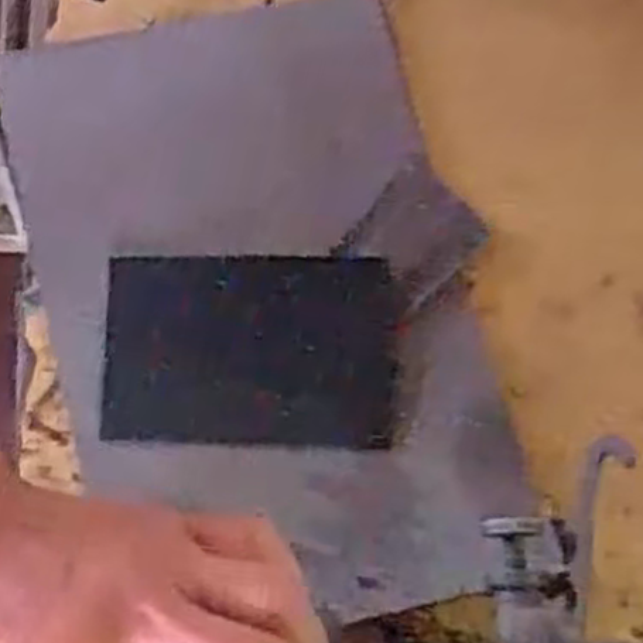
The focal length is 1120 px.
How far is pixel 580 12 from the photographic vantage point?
612 millimetres

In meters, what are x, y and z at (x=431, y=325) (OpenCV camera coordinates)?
(0.051, 0.003, 0.547)

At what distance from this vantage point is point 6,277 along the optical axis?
4.506 feet

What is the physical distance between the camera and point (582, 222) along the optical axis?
58.6 centimetres

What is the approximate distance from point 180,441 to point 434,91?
22.9 cm

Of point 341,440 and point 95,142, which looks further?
point 95,142

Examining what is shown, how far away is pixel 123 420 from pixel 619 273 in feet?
0.843

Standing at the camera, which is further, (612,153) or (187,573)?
(612,153)

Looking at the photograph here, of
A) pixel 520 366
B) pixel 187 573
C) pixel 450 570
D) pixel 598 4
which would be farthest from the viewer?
pixel 598 4

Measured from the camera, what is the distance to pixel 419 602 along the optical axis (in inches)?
19.43

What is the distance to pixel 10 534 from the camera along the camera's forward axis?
33.3 cm

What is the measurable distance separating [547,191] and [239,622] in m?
0.347

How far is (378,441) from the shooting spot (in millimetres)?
520

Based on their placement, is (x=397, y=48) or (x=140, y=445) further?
(x=397, y=48)

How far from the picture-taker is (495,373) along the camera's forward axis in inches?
21.57

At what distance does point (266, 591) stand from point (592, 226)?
0.336 meters

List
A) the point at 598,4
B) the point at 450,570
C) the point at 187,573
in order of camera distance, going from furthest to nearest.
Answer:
the point at 598,4, the point at 450,570, the point at 187,573

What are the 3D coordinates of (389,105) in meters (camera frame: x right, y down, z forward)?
(0.033, -0.111, 0.594)

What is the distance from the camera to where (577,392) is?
55.4 centimetres

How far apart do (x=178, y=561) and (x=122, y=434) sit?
19.6cm

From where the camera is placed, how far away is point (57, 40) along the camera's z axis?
580 millimetres

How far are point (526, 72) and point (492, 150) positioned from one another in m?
0.045

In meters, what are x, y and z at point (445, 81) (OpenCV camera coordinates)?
(0.062, -0.123, 0.598)
